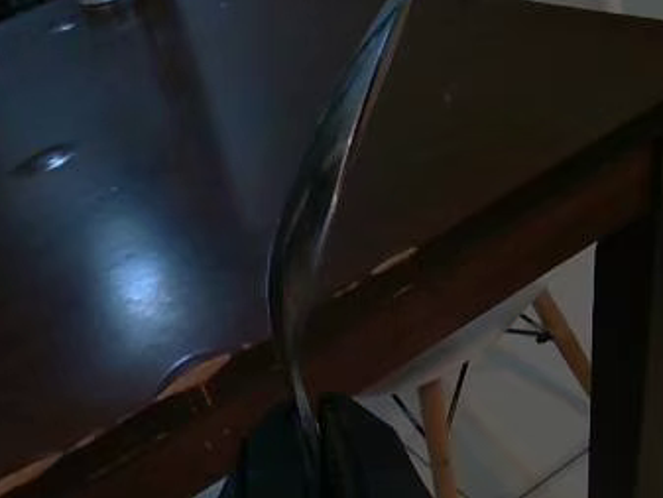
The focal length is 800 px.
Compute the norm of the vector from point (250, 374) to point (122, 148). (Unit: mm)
237 millimeters

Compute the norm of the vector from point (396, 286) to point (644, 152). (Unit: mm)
152 millimeters

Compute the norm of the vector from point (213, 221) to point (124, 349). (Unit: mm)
96 millimeters

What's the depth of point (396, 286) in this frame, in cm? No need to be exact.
35 centimeters

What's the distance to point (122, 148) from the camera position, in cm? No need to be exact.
50 centimeters

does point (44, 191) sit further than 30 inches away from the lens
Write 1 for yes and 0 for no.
0

